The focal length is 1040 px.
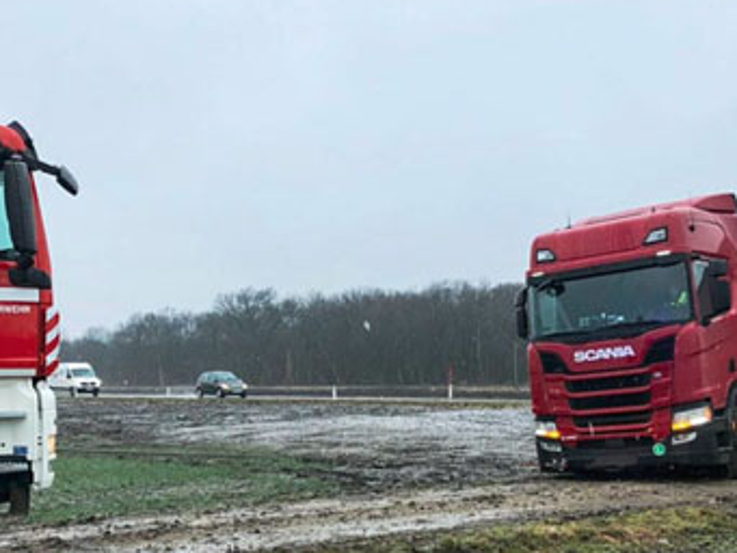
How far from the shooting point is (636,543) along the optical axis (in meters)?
8.97

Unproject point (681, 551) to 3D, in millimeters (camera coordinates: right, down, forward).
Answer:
(2597, 2292, 8706)

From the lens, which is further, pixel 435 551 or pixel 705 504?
pixel 705 504

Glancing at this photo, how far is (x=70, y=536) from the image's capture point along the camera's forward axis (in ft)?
33.2

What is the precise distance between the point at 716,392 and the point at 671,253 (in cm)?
191

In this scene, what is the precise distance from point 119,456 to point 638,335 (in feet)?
39.3

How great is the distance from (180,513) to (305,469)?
6.70 m

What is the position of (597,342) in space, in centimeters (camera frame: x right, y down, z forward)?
(309, 90, 1418)

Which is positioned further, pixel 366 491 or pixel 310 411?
pixel 310 411

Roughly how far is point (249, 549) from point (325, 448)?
48.8ft

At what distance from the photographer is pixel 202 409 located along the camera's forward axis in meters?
42.6

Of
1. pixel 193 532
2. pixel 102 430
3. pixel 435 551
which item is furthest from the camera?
pixel 102 430

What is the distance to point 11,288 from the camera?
757 cm

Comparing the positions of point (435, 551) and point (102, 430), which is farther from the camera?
point (102, 430)

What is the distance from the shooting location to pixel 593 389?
14.3 m

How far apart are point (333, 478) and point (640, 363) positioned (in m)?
5.59

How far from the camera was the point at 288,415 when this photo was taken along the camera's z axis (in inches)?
1467

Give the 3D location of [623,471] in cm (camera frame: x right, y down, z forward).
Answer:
(375, 289, 1544)

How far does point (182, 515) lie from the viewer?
1165cm

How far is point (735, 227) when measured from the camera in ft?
51.0

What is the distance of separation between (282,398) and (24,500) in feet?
158

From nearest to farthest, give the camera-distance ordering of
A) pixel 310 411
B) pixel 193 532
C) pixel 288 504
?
pixel 193 532 < pixel 288 504 < pixel 310 411

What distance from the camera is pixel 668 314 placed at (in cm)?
1387
